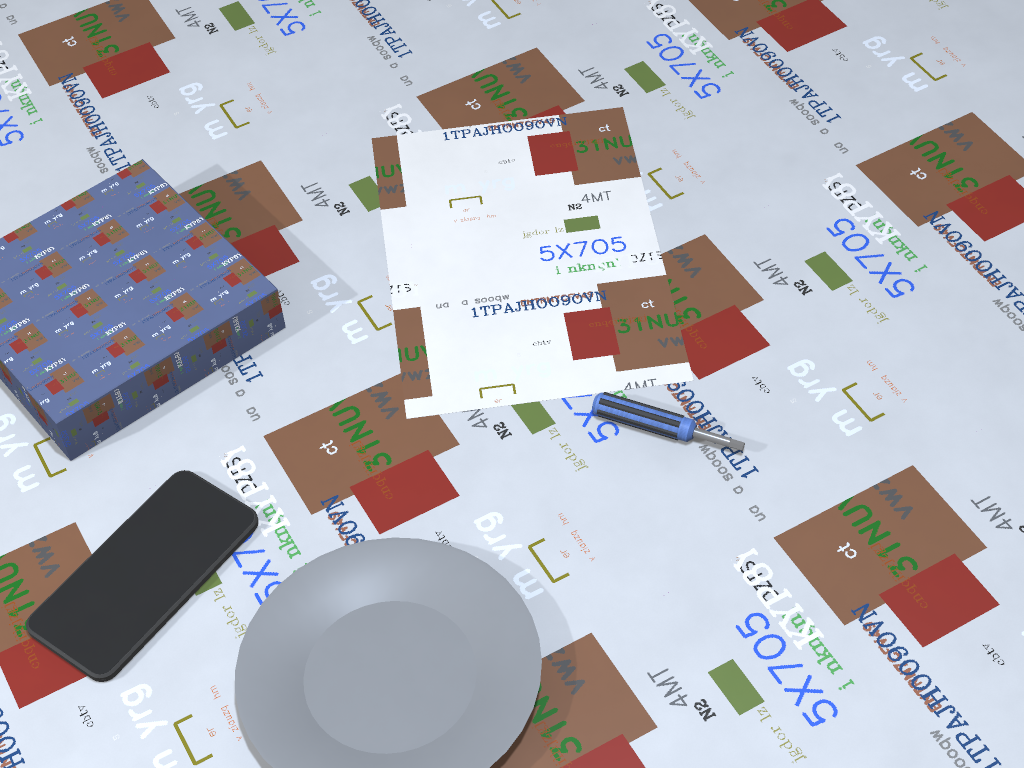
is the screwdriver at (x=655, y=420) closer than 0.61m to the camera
No.
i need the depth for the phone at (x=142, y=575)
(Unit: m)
1.20m.
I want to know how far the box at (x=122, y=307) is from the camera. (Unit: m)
1.31m.
